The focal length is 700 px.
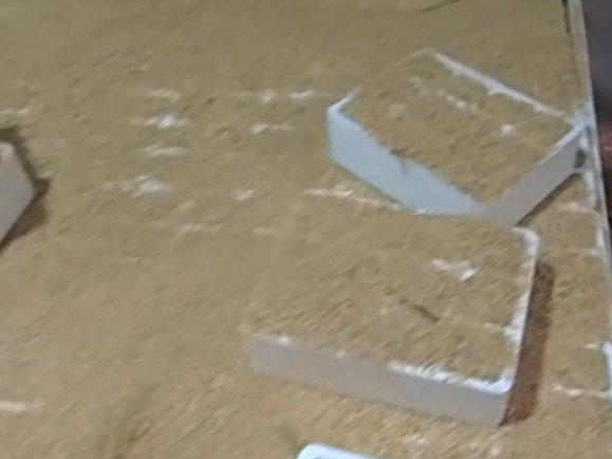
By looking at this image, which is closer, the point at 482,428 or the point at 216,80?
the point at 482,428

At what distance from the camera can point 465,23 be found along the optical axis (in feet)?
3.39

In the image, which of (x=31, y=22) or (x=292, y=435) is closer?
(x=292, y=435)

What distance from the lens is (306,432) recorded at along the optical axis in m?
0.62

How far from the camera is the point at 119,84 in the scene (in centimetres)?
102.1

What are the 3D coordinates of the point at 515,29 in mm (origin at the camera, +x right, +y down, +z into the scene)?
(315, -295, 1038)

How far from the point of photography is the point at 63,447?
0.60 metres

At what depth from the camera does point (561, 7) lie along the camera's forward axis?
1.10 m

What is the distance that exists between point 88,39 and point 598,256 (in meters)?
0.78

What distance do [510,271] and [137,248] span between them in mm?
414

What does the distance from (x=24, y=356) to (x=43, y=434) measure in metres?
0.11

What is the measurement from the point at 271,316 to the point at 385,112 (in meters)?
0.31

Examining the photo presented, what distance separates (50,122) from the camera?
3.181ft

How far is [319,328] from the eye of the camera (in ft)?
1.98

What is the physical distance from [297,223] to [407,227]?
4.24 inches

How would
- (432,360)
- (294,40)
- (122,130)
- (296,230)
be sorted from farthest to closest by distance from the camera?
(294,40) > (122,130) > (296,230) > (432,360)

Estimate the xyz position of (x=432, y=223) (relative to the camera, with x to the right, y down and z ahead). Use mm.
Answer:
(125, -5, 670)

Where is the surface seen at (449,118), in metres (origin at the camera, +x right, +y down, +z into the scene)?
(0.166, -0.123, 0.792)

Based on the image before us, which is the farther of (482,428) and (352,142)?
(352,142)

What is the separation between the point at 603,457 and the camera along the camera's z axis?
0.56 m

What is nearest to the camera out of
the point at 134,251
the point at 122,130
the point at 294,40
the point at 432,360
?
the point at 432,360

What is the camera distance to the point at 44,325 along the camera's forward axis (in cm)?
73.9

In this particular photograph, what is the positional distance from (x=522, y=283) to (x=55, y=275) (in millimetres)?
490
